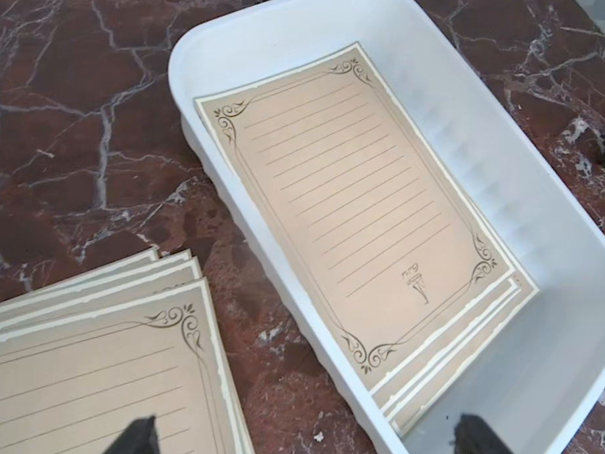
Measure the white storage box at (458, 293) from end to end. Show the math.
Actual size ≈ 35.4 cm
Opposite edges: (271, 1), (560, 451)
Size in the image = √((560 - 271)² + (451 - 1)²) = 535 px
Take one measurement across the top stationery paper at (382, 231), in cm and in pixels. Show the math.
Actual size ≈ 25.1 cm
Opposite edges: (283, 73), (444, 330)
Size in the image = √((444 - 283)² + (330 - 73)²) = 303 px
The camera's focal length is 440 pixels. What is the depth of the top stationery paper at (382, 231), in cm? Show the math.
Distance = focal length · actual size / size in the image = 440 · 25.1 / 303 = 36.4 cm
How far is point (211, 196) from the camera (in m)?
0.35
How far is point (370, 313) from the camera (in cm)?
34.1
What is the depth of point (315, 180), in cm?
37.6
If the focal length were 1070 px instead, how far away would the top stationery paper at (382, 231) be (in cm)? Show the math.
Distance = focal length · actual size / size in the image = 1070 · 25.1 / 303 = 88.6 cm
